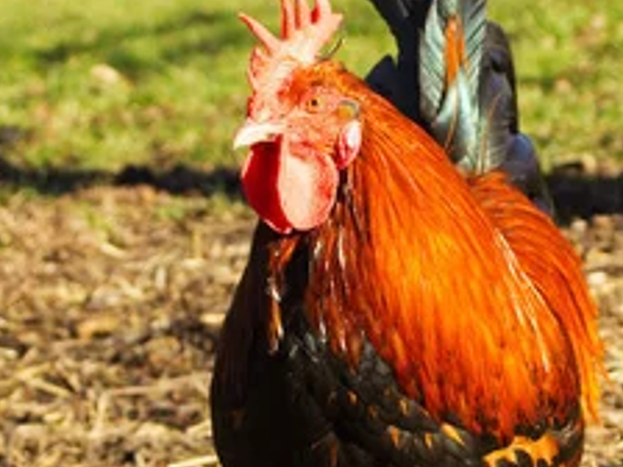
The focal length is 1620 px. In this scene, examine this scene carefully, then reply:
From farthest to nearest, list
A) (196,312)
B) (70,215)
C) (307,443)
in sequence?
(70,215), (196,312), (307,443)

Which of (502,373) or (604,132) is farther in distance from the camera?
(604,132)

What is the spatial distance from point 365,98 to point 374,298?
1.13 ft

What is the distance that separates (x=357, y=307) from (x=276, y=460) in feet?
0.95

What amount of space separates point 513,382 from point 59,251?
4.11 metres

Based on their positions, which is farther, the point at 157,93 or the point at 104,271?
the point at 157,93

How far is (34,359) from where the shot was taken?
221 inches

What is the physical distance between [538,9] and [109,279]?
528 cm

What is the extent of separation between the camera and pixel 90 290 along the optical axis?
20.5 ft

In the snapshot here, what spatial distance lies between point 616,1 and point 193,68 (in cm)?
285

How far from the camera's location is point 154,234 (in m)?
6.88

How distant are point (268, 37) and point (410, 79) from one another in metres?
0.61

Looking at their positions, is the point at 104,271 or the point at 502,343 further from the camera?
the point at 104,271

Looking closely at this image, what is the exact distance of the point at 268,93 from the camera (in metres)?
2.65

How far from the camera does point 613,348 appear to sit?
17.5 ft

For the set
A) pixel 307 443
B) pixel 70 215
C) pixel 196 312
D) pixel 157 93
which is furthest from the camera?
pixel 157 93

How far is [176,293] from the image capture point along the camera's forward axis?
20.1 feet

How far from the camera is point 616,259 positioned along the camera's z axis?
19.8 feet

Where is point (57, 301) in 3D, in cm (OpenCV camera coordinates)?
(-95, 26, 614)

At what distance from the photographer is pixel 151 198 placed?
24.0ft

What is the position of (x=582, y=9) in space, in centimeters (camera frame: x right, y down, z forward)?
(176, -145, 1055)

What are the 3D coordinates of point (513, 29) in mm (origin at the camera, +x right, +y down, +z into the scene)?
(1278, -1291, 10319)

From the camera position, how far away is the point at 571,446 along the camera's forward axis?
9.98ft
